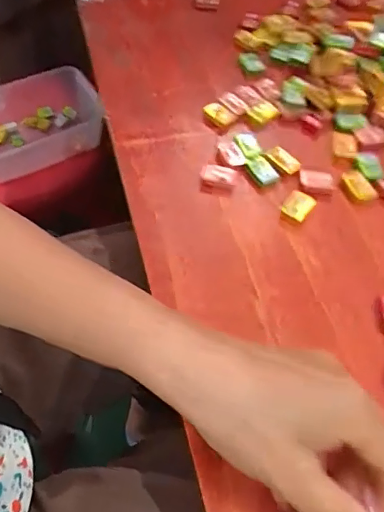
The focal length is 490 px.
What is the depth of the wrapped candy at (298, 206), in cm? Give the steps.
Edge pixels: (306, 193), (290, 219)
Real size ~ 2.3 cm
Size in pixels = sqrt((306 - 290)**2 + (219 - 193)**2) = 31 px
Distance = focal length * real size / size in pixels = 490 * 2.3 / 31 = 36.4 cm
